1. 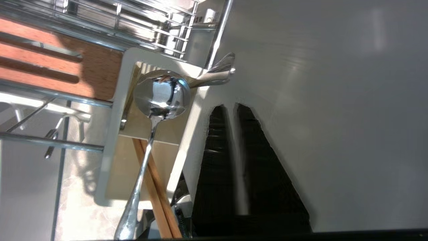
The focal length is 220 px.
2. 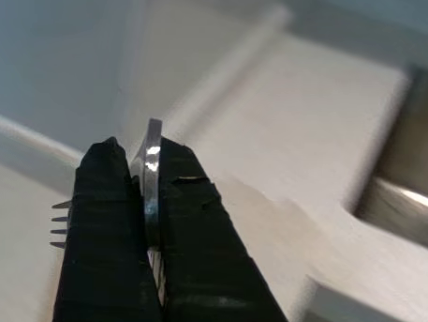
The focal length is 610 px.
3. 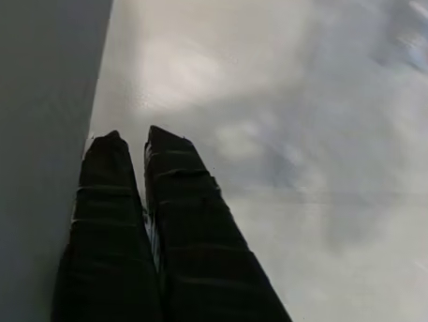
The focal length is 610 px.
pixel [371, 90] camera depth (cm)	118.2
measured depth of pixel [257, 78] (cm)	106.7
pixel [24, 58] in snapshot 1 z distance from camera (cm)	16.1
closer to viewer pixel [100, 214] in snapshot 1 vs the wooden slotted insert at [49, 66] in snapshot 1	wooden slotted insert at [49, 66] in snapshot 1
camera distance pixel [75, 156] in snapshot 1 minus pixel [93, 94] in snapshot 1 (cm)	61.5
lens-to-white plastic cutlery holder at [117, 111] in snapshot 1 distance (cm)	19.5
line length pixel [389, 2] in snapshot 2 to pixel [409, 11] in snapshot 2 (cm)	3.5
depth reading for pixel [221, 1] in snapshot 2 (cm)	62.8
